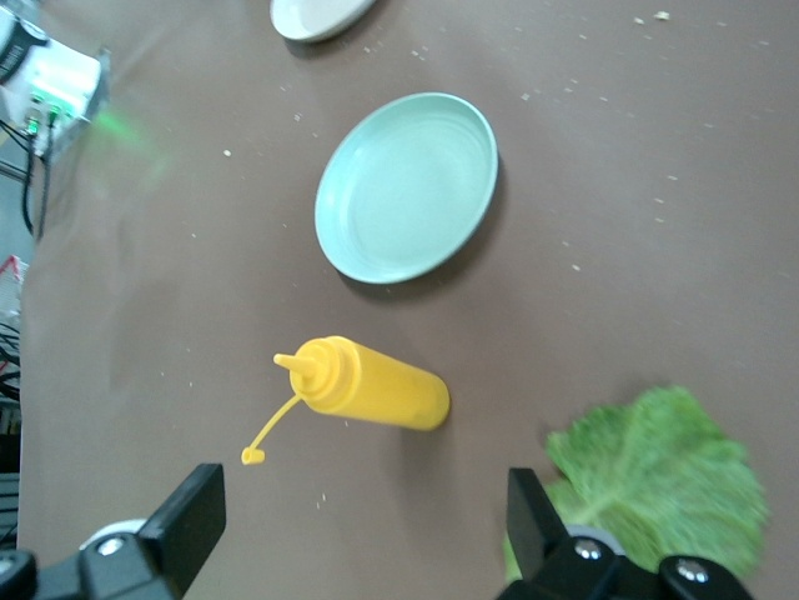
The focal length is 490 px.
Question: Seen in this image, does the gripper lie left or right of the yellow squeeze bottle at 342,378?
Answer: right

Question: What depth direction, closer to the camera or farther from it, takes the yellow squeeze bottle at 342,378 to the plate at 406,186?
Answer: farther

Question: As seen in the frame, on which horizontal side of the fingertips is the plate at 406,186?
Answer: right

